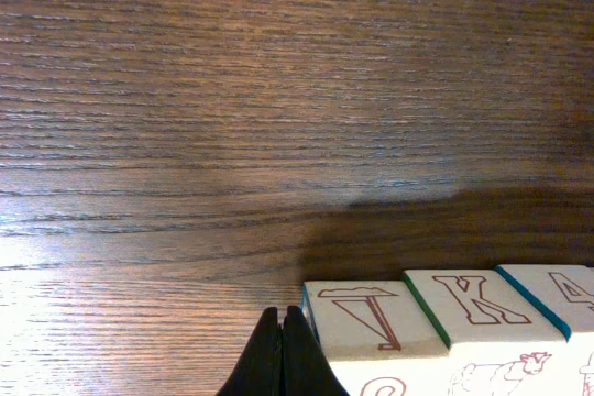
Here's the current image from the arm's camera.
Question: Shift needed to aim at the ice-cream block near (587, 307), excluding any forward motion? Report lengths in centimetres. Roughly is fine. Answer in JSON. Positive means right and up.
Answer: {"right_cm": 8, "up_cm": 0}

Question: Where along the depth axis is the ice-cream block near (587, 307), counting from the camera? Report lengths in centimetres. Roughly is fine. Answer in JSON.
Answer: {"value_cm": 9}

